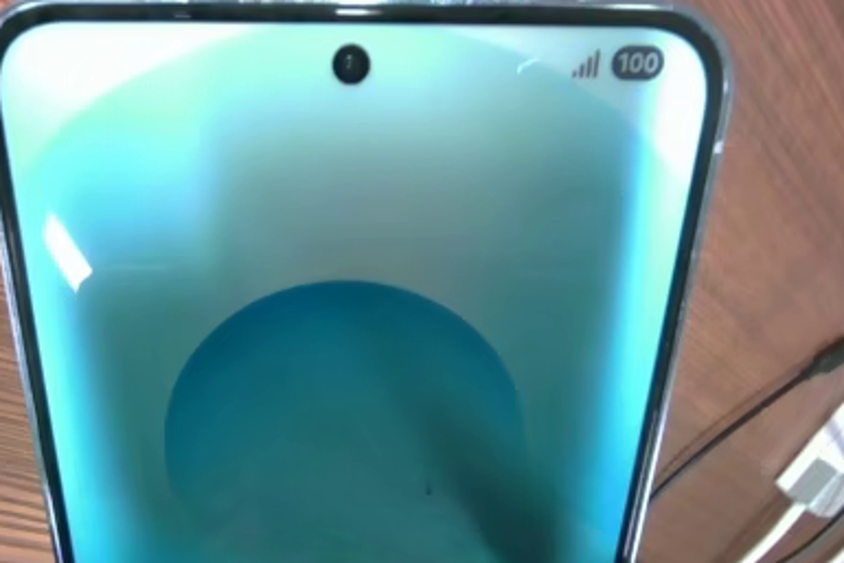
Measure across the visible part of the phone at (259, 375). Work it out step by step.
Real size ≈ 7.0 cm
Endpoints: (25, 375), (669, 375)
Size in the image = 669 - 25 = 644 px
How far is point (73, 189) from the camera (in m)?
0.070
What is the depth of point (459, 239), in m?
0.071
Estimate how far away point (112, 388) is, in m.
0.078
